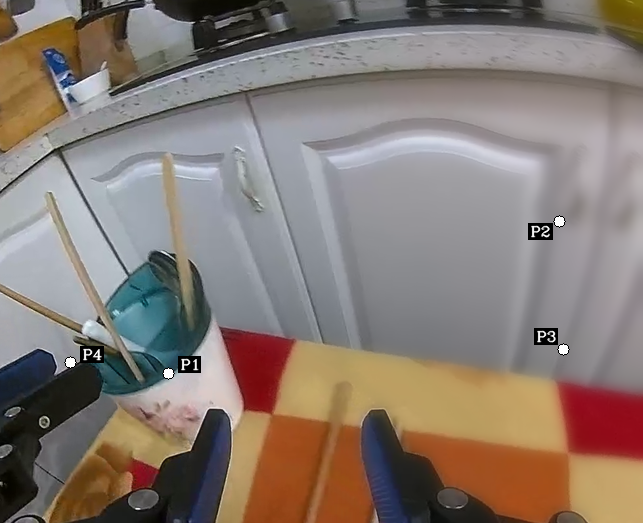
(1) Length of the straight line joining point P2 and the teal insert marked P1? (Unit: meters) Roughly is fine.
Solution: 0.47
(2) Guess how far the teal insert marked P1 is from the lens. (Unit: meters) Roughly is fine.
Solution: 0.26
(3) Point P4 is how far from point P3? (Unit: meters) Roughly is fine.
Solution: 0.94
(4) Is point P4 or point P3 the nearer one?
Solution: point P3
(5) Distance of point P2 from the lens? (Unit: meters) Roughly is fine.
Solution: 0.45
